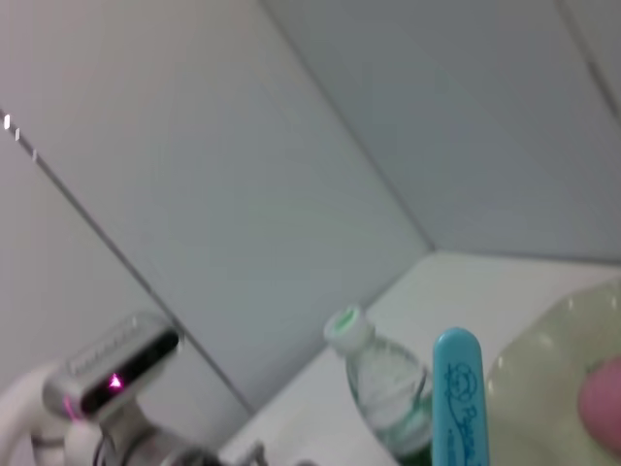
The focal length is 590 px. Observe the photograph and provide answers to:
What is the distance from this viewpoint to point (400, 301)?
85.3cm

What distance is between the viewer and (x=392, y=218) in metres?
0.878

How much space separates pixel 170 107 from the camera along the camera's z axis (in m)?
0.771

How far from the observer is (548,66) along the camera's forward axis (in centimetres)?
47.4

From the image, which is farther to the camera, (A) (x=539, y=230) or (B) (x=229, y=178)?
(B) (x=229, y=178)

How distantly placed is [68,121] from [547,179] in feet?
1.853

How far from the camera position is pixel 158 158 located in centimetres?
77.1

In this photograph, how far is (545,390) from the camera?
46.5cm

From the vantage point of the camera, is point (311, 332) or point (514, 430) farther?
point (311, 332)

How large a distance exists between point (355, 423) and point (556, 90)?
40.0 cm

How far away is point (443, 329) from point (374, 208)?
9.22 inches

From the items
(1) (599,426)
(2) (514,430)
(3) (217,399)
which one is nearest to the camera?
(1) (599,426)

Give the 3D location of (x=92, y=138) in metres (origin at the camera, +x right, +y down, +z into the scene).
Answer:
(-0.283, -0.121, 0.747)

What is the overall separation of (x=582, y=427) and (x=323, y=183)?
517 mm

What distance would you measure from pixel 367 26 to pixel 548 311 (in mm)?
339

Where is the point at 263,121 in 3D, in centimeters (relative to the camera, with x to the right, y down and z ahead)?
(-7.3, -15.5, 81.0)

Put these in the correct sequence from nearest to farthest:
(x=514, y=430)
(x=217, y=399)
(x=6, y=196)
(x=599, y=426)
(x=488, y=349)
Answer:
(x=599, y=426), (x=514, y=430), (x=488, y=349), (x=6, y=196), (x=217, y=399)

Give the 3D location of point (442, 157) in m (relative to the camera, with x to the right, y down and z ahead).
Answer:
(0.146, -0.089, 0.683)

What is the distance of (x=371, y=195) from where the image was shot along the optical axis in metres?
0.866

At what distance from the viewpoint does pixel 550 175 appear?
1.843 feet

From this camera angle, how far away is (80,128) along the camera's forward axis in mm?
743

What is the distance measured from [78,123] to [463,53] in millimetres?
478
